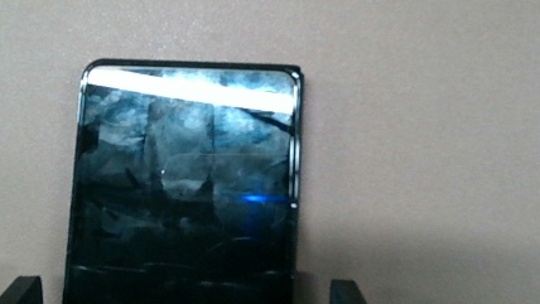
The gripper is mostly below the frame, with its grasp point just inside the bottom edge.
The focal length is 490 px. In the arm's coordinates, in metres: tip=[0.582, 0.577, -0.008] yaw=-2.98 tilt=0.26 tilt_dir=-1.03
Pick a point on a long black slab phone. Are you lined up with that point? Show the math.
Long black slab phone: at (182, 226)
Going straight down, the gripper lands at: (190, 291)
Offset right in the picture: about -0.001 m
Offset up in the picture: about 0.024 m
Picture right, in the arm's axes = (cos(yaw), sin(yaw)) = (cos(-2.98), sin(-2.98)) = (-0.987, -0.161)
Picture up, in the arm's axes = (-sin(yaw), cos(yaw)) = (0.161, -0.987)
Move = offset right * picture right + offset up * picture up = -0.001 * (-0.987, -0.161) + 0.024 * (0.161, -0.987) = (0.005, -0.024) m
New position = tip + move = (0.582, 0.577) + (0.005, -0.024) = (0.587, 0.553) m
Length of the move = sqrt(0.005^2 + (-0.024)^2) = 0.025 m
Lined up (within 0.02 m)? 0.025 >= 0.02, so no
